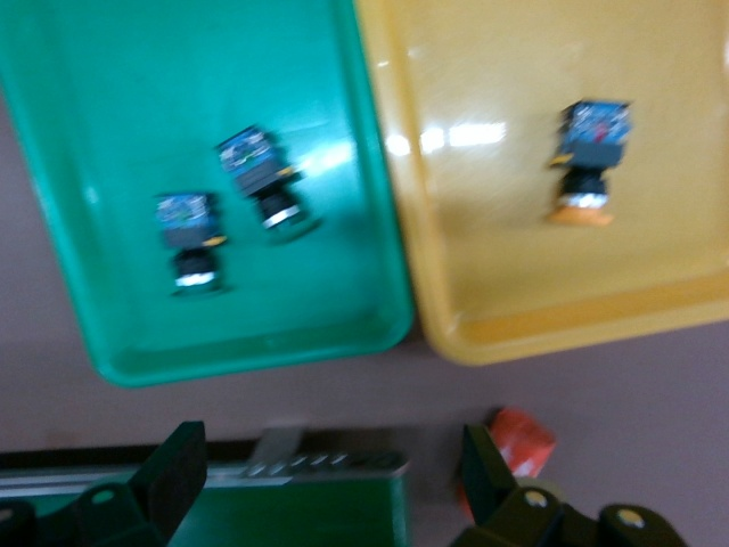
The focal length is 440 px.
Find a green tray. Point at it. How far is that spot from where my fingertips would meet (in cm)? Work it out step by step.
Where the fingertips would meet: at (338, 435), depth ≈ 16.4 cm
Green tray: at (127, 343), depth ≈ 35.7 cm
Ahead = object depth − fingertip depth = 35.7 − 16.4 = 19.3 cm
Right of the fingertips ≈ -18.5 cm
Down from the fingertips ≈ -0.4 cm
Total distance = √(ahead² + right² + down²) = √(19.3² + (-18.5)² + (-0.4)²) = 26.7 cm
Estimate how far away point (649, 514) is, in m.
0.095
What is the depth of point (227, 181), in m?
0.329
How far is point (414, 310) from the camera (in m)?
0.340
